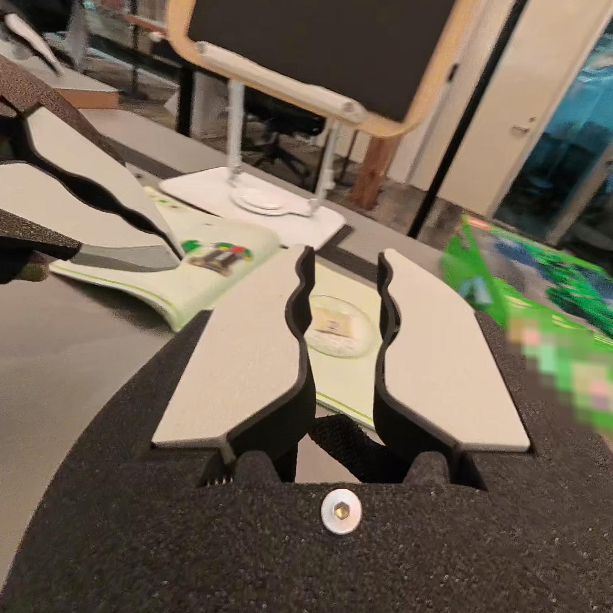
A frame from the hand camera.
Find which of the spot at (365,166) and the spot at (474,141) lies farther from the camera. The spot at (474,141) is the farther one.
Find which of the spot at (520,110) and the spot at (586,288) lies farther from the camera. The spot at (520,110) is the farther one.
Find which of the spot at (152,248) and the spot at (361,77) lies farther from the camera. The spot at (361,77) is the farther one.
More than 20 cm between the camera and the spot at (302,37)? yes
